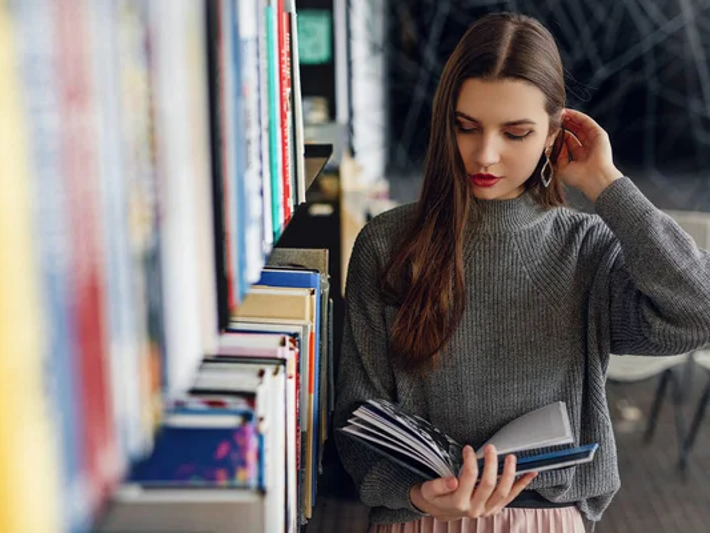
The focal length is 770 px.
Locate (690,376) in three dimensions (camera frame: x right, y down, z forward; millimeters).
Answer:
(1444, 473, 3290)

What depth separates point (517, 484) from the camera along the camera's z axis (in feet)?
3.03

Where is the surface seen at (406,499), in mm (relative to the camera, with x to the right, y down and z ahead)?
(70, 314, 1037)

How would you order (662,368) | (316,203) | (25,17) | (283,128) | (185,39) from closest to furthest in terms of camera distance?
(25,17)
(185,39)
(283,128)
(316,203)
(662,368)

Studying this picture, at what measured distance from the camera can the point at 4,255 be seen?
0.22 m

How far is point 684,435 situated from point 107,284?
297cm

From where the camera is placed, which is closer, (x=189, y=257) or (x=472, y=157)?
(x=189, y=257)

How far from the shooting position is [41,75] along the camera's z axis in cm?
24

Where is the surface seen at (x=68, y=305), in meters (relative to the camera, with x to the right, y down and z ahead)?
(-0.10, 0.01, 0.26)

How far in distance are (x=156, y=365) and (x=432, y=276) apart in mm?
782

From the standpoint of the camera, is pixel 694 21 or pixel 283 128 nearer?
pixel 283 128

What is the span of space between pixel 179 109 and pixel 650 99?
4975 mm

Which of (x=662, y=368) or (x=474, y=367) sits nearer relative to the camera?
(x=474, y=367)

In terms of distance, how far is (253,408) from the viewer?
1.72 feet

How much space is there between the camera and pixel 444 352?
1106 millimetres

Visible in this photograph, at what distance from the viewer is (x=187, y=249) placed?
38 centimetres

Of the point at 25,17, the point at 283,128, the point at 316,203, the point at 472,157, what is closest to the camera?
the point at 25,17

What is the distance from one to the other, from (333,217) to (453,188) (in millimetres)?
756

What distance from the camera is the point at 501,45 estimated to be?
1.02 metres

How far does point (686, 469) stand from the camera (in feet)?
8.80

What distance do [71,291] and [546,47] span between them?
932 mm

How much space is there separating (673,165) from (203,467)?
5.03 metres

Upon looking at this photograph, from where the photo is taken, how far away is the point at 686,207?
4878 mm
